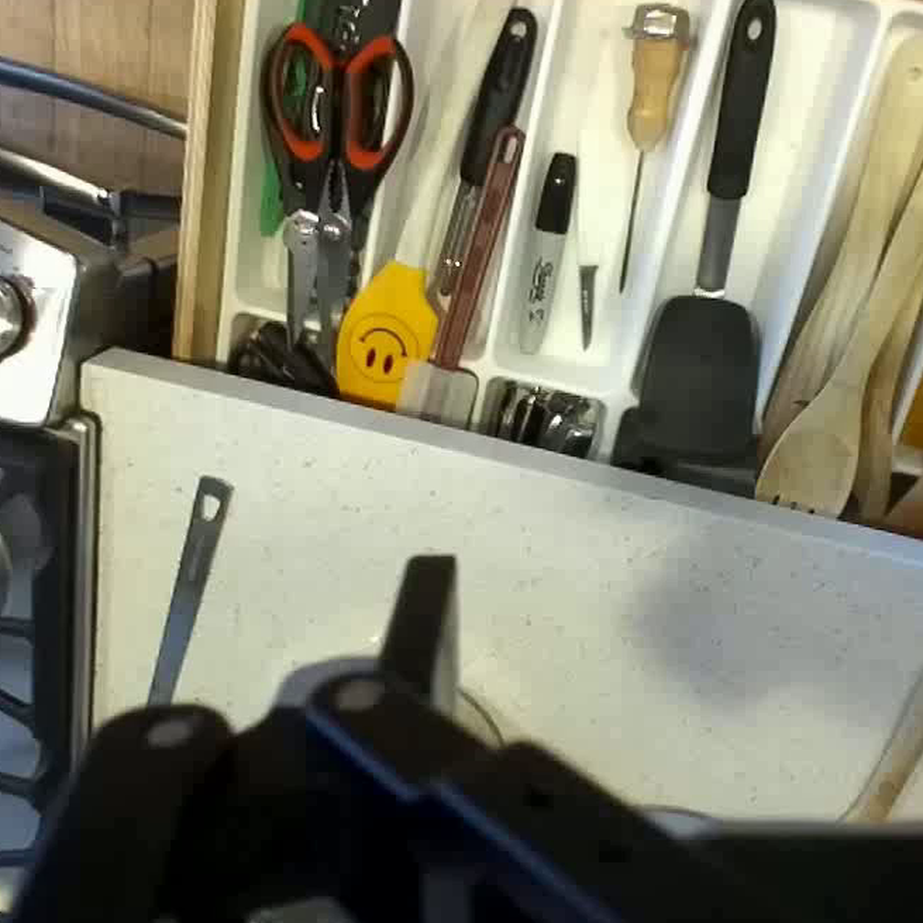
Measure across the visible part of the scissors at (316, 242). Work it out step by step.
Real size ≈ 18.2 cm
Opposite edges: (302, 342), (342, 60)
Apparent size = √((342 − 302)² + (342 − 60)²) = 285 px
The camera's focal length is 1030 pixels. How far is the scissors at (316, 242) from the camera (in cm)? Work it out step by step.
Depth = focal length × real size / apparent size = 1030 × 18.2 / 285 = 65.8 cm
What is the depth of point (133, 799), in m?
0.098
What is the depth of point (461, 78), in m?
0.663
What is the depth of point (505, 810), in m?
0.091
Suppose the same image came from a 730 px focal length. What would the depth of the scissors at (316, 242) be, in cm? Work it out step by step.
Depth = focal length × real size / apparent size = 730 × 18.2 / 285 = 46.6 cm
